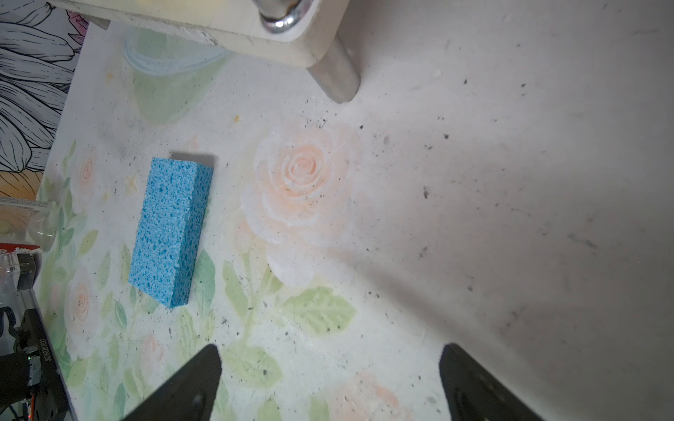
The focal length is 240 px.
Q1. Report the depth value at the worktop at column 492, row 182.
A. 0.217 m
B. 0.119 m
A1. B.

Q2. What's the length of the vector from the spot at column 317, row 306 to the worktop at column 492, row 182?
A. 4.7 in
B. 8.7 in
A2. A.

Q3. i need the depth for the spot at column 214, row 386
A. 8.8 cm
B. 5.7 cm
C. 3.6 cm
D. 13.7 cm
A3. A.

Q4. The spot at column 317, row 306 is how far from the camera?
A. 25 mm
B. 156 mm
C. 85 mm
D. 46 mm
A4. B.

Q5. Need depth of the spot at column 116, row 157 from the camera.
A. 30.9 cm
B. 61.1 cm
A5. A.

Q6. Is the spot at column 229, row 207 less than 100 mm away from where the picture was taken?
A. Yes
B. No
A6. B.

